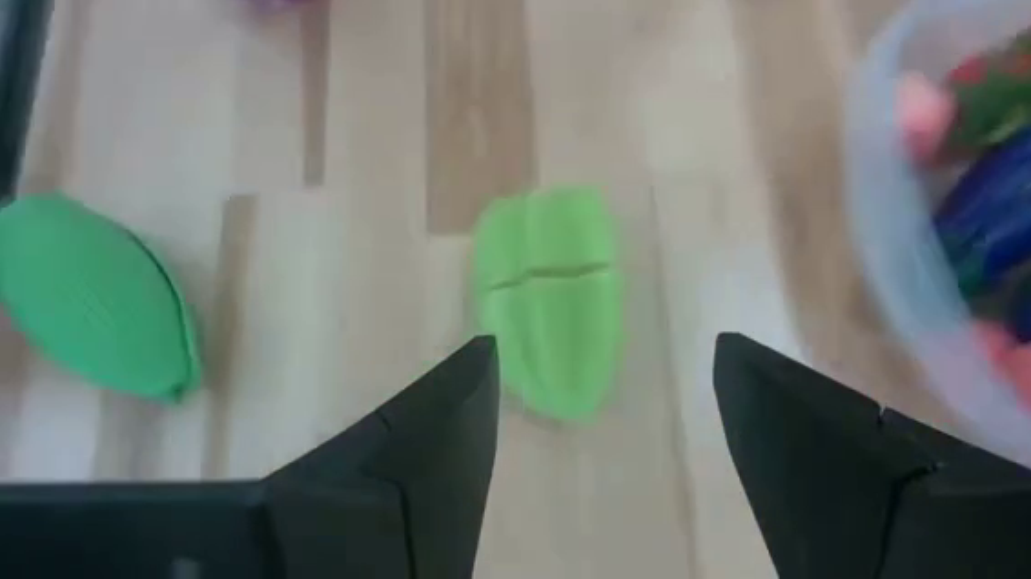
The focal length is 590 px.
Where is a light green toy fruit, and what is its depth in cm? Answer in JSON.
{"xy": [86, 290], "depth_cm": 20.4}
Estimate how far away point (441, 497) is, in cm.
7.0
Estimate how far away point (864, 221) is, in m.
0.19
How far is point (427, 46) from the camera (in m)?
0.26
